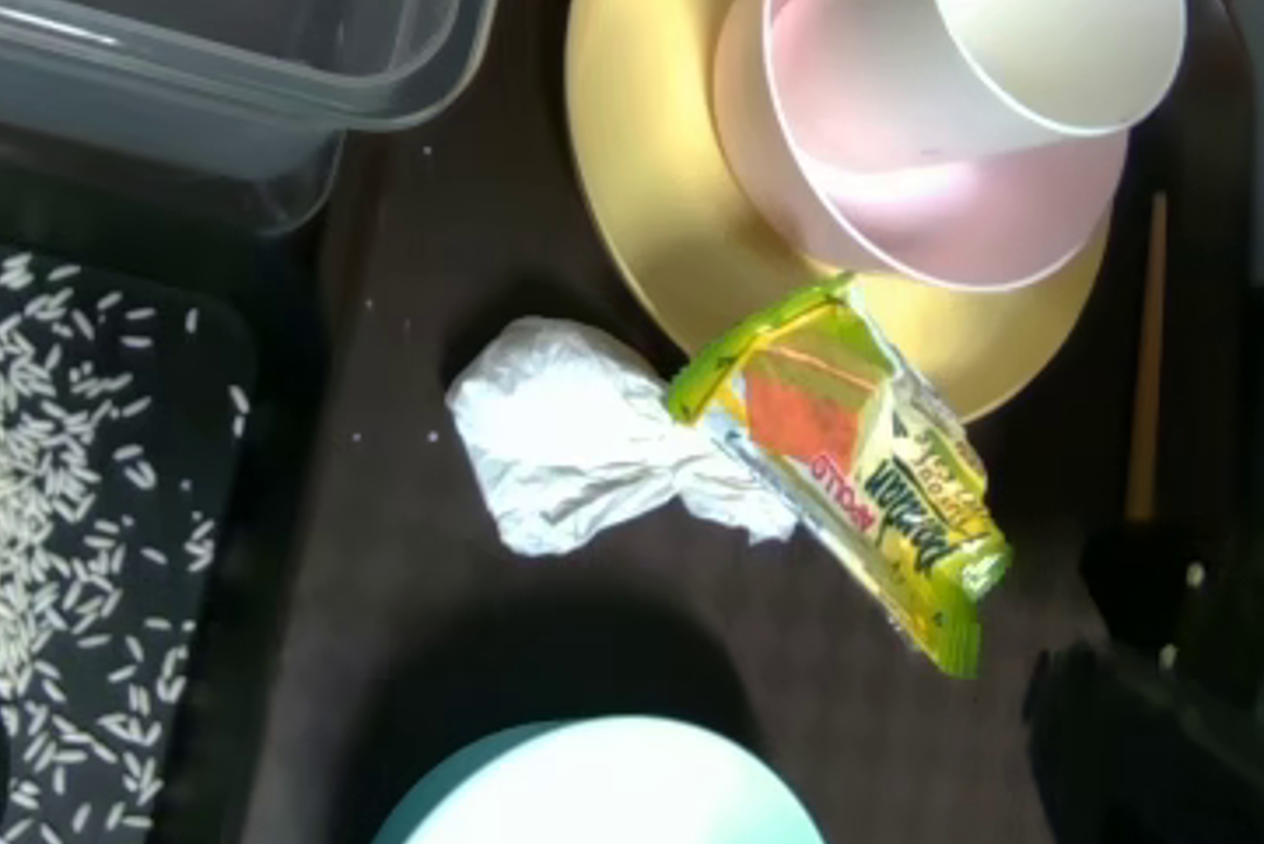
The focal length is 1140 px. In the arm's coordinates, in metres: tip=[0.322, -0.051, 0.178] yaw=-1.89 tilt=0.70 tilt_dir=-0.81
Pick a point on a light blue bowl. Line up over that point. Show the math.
Light blue bowl: at (607, 824)
Where the gripper would land: (211, 557)
Error right in the picture ≈ 0.095 m
Error up in the picture ≈ -0.063 m
Picture right, in the arm's axes = (cos(yaw), sin(yaw)) = (cos(-1.89), sin(-1.89)) = (-0.314, -0.949)
Picture up, in the arm's axes = (-sin(yaw), cos(yaw)) = (0.949, -0.314)
Move = error right × picture right + error up × picture up = 0.095 × (-0.314, -0.949) + (-0.063) × (0.949, -0.314) = (-0.090, -0.070) m
Target = tip + move = (0.322, -0.051) + (-0.090, -0.070) = (0.232, -0.121) m
Length of the move = √((-0.090)² + (-0.070)²) = 0.114 m
Already lined up (within 0.02 m)? 0.114 ≥ 0.02, so no
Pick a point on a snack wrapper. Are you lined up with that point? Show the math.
Snack wrapper: at (807, 393)
Where the gripper would land: (211, 557)
Error right in the picture ≈ 0.135 m
Error up in the picture ≈ 0.040 m
Picture right, in the arm's axes = (cos(yaw), sin(yaw)) = (cos(-1.89), sin(-1.89)) = (-0.314, -0.949)
Picture up, in the arm's axes = (-sin(yaw), cos(yaw)) = (0.949, -0.314)
Move = error right × picture right + error up × picture up = 0.135 × (-0.314, -0.949) + 0.040 × (0.949, -0.314) = (-0.004, -0.141) m
Target = tip + move = (0.322, -0.051) + (-0.004, -0.141) = (0.318, -0.192) m
Length of the move = √((-0.004)² + (-0.141)²) = 0.141 m
Lined up (within 0.02 m)? 0.141 ≥ 0.02, so no
